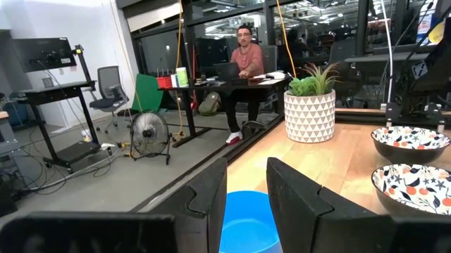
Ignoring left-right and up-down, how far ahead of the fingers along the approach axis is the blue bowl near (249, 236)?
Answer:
15.9 centimeters.
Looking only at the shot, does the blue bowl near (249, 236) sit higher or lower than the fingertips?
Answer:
Lower.
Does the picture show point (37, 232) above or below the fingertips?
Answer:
Below.
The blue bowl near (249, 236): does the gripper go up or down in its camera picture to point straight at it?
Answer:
Down.
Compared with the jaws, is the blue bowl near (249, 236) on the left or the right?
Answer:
Right.
